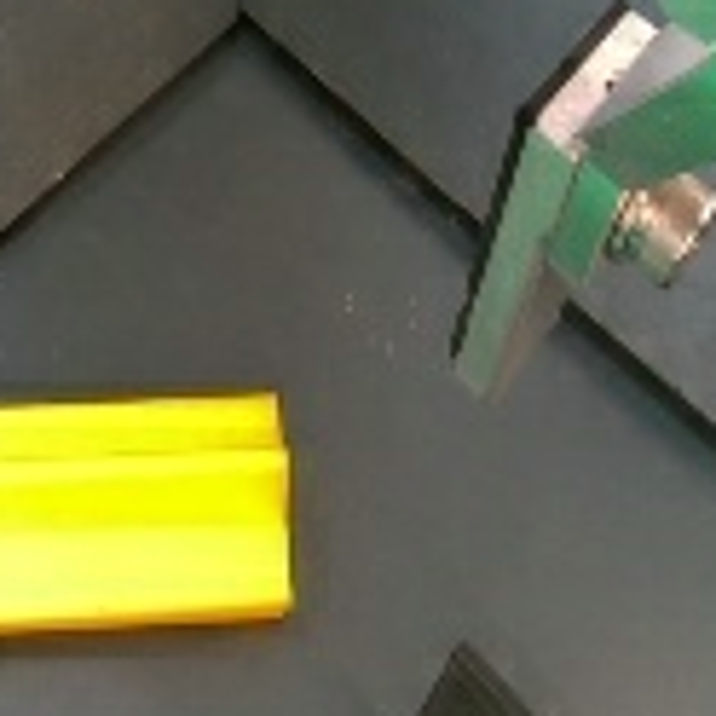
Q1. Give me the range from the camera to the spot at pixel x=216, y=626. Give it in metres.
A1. 0.293 m

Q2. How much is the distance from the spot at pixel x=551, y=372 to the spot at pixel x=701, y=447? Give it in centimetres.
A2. 5.4 cm

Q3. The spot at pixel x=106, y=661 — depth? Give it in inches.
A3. 11.1 in

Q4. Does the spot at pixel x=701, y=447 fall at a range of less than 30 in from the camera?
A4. yes

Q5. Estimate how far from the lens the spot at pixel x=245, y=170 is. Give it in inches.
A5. 14.7 in

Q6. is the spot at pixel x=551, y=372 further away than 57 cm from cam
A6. no

